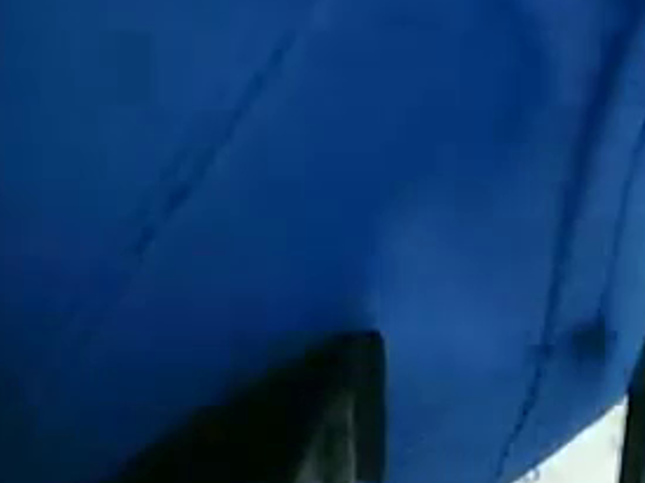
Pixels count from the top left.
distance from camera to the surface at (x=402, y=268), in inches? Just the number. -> 5
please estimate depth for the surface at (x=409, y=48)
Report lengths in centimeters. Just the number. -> 12
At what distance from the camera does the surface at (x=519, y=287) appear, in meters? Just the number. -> 0.14
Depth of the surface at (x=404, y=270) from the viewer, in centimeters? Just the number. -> 13
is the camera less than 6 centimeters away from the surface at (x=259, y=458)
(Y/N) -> N
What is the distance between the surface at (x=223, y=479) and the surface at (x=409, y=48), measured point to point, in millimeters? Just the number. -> 53
